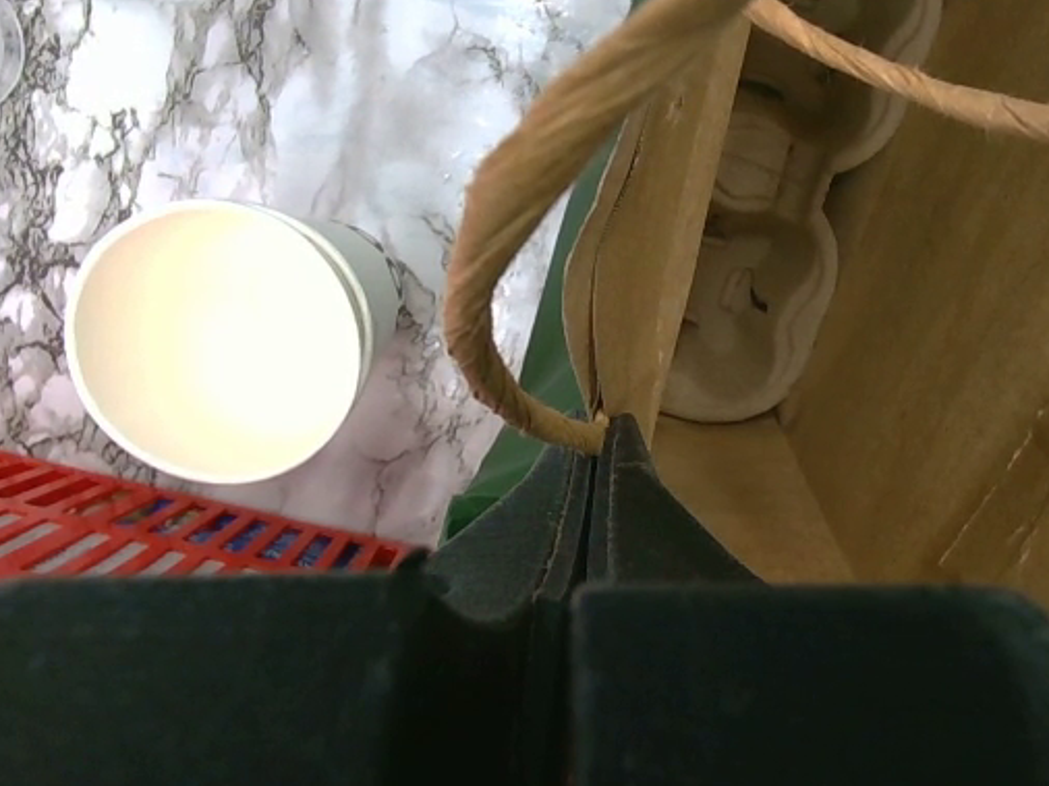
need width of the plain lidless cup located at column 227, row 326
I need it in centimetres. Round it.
about 9 centimetres
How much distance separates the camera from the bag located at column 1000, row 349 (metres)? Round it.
about 0.22 metres
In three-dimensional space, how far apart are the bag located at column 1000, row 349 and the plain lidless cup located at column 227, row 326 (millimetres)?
about 231 millimetres
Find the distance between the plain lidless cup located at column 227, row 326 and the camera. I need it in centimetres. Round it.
about 26 centimetres
